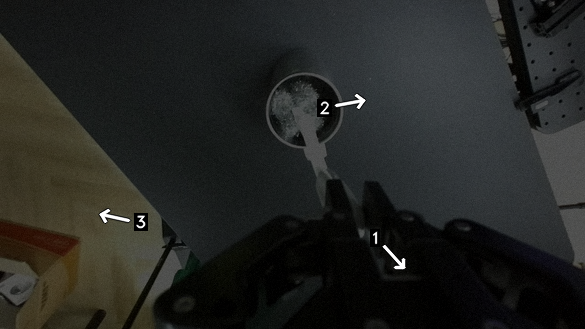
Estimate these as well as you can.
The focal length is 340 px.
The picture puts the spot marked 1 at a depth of 0.11 meters.
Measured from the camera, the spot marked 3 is 1.51 meters away.
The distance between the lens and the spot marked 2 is 0.59 meters.
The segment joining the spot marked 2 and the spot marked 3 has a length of 1.39 meters.
